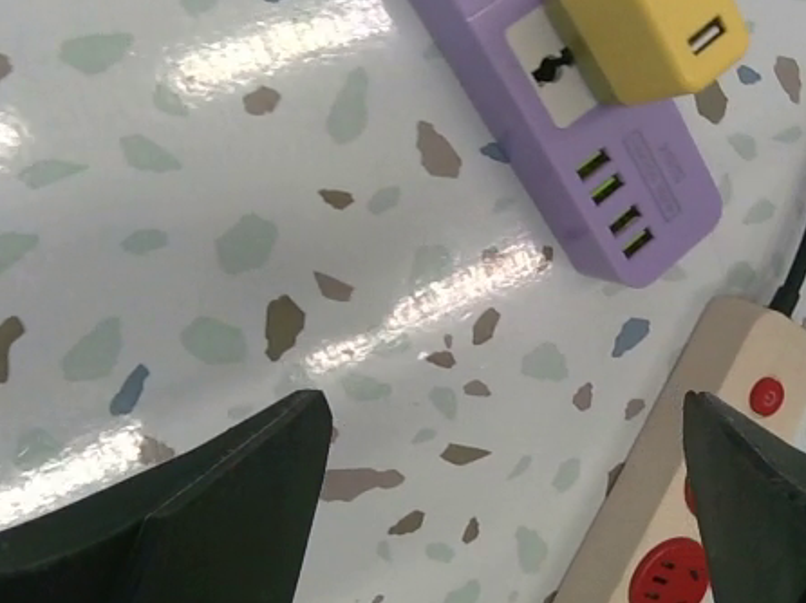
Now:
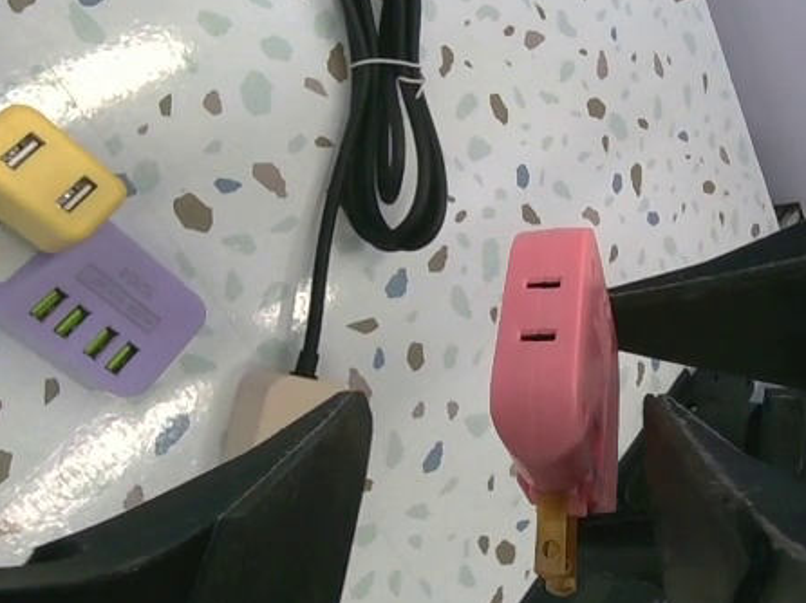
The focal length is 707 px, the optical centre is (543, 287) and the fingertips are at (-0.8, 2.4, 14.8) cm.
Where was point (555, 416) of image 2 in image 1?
out of view
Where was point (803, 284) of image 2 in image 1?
out of view
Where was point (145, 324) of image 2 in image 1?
[667, 210]
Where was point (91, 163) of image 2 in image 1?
[728, 1]
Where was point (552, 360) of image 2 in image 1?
out of view
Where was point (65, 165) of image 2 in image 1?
out of view
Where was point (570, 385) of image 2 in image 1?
out of view
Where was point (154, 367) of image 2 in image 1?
[663, 260]
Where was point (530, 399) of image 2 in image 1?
out of view
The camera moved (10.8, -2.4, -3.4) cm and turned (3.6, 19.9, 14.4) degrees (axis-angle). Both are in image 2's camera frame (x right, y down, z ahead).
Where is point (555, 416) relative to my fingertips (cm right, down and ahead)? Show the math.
Same point in image 1: out of view, so can't triangulate
Depth by eye ≈ 13.1 cm
Right of the camera = (x − centre x) × depth / focal length = (555 − 543) × 13.1 / 707 = 0.2 cm
Down from the camera = (y − centre y) × depth / focal length = (416 − 287) × 13.1 / 707 = 2.4 cm
Offset = (right, down, depth) − fingertips = (0.2, 2.4, 13.1) − (-0.8, 2.4, 14.8) = (1.0, 0.0, -1.7) cm
Between the fingers? maybe
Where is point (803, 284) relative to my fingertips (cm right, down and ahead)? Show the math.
Same point in image 1: out of view, so can't triangulate
Depth by eye ≈ 17.4 cm
Right of the camera = (x − centre x) × depth / focal length = (803 − 543) × 17.4 / 707 = 6.4 cm
Down from the camera = (y − centre y) × depth / focal length = (284 − 287) × 17.4 / 707 = -0.1 cm
Offset = (right, down, depth) − fingertips = (6.4, -0.1, 17.4) − (-0.8, 2.4, 14.8) = (7.2, -2.5, 2.6) cm
Between the fingers? no
